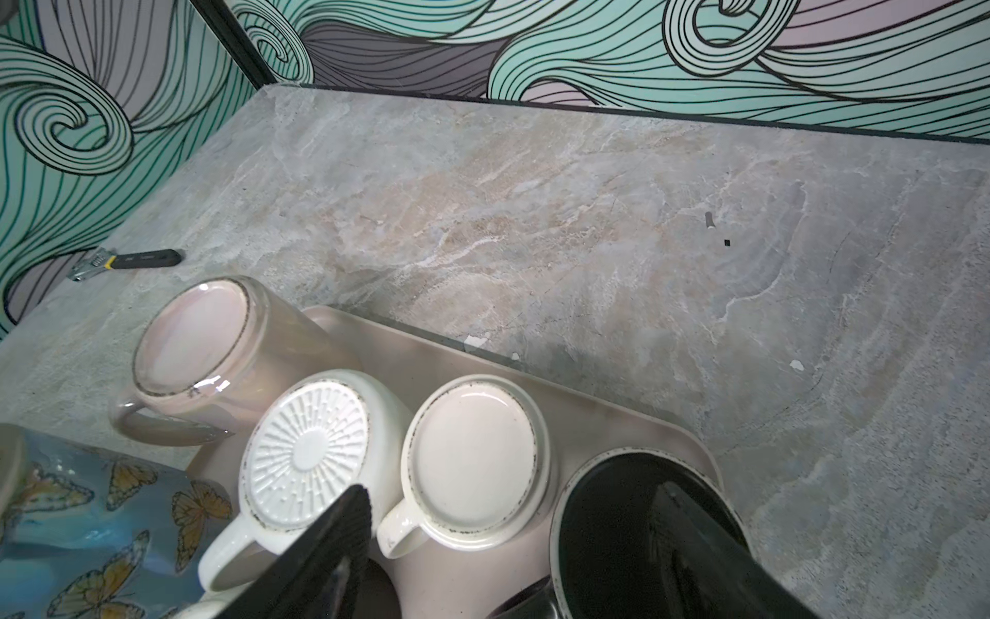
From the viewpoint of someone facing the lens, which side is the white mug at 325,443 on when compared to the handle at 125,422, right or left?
left
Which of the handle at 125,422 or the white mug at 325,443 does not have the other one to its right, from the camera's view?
the white mug
